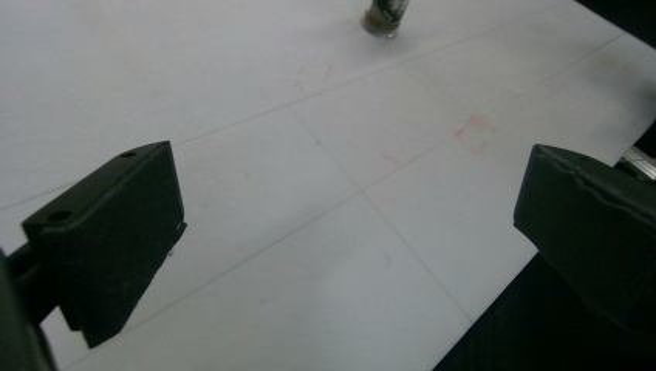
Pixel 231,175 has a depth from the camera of 22 centimeters.
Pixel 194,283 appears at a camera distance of 18 centimeters.
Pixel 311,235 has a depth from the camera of 21 centimeters.
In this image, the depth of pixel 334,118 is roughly 27 centimeters.
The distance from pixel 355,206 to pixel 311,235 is 4 centimeters.
